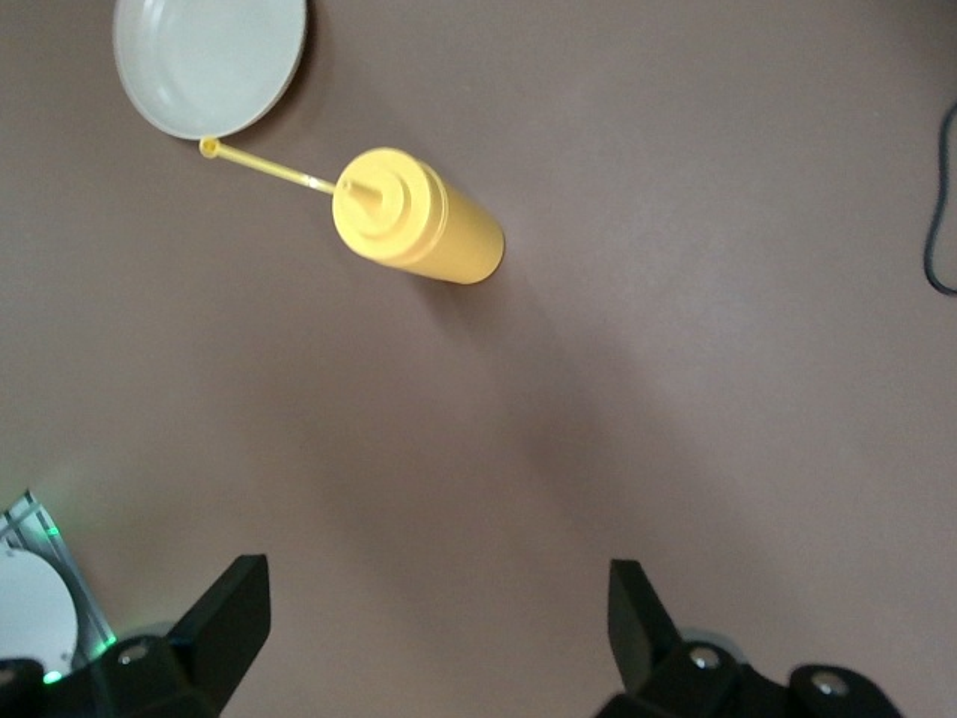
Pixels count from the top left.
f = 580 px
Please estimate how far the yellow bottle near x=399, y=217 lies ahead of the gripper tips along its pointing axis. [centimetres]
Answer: 16.6
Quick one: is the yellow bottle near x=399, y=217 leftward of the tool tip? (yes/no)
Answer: yes
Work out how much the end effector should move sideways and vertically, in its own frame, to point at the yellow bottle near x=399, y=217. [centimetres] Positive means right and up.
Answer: [-3.2, 12.0]
